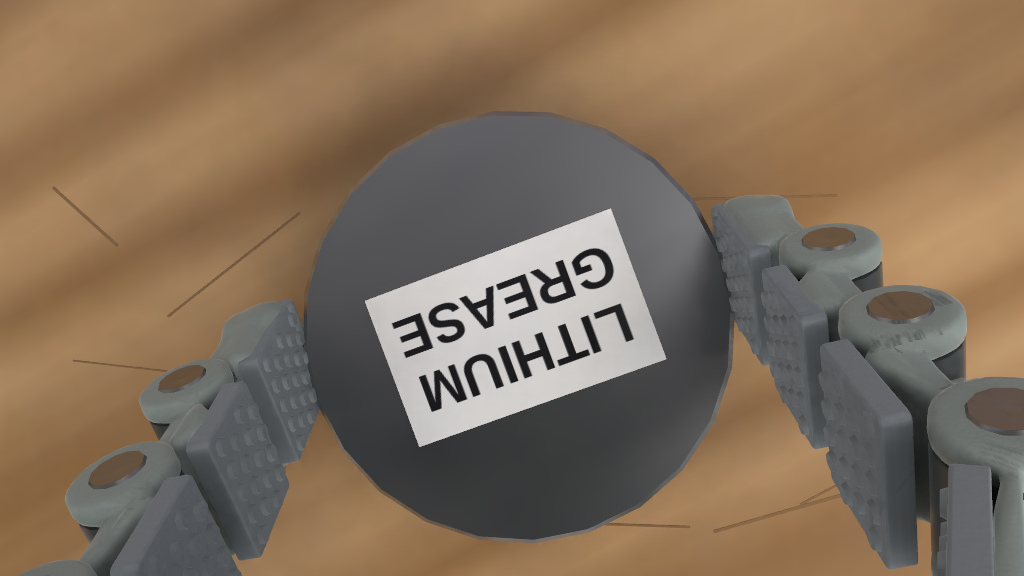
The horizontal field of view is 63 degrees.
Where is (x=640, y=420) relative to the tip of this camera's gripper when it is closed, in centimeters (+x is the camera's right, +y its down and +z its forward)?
(2.4, 1.6, 0.7)

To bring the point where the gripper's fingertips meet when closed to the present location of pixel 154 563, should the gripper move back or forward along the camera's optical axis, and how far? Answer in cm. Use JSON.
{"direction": "back", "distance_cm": 5.1}

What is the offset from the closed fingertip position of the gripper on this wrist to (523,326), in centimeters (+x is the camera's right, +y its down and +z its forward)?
(0.2, -0.1, 0.7)

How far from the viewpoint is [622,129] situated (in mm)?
222

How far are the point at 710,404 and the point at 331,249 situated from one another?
7.8cm

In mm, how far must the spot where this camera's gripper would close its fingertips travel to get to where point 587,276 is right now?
19

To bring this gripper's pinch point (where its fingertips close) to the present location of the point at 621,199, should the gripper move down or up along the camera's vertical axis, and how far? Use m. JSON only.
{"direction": "up", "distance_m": 0.025}

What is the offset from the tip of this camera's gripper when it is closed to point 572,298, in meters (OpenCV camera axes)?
(0.012, -0.007, 0.006)

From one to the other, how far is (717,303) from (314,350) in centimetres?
7.7

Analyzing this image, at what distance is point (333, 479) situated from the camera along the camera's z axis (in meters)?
0.233

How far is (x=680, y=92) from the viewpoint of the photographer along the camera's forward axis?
220 millimetres

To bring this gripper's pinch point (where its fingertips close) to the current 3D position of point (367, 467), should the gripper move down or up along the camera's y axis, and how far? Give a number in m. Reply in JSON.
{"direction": "down", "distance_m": 0.026}

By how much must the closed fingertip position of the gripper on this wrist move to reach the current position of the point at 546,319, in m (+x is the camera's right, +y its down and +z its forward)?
(0.007, -0.003, 0.007)

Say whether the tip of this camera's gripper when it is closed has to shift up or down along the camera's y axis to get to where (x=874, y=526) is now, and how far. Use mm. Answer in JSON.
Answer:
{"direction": "down", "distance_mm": 20}

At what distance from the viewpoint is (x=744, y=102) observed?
0.719ft

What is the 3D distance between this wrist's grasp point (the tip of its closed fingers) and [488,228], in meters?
0.022

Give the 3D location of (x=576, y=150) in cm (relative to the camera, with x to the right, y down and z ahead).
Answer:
(1.2, -2.6, 15.5)

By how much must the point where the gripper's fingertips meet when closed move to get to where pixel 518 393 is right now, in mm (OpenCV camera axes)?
(1, 11, 8)

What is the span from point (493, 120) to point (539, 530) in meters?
0.078

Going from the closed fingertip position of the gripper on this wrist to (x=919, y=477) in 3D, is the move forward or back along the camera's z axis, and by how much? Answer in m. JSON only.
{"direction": "back", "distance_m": 0.050}
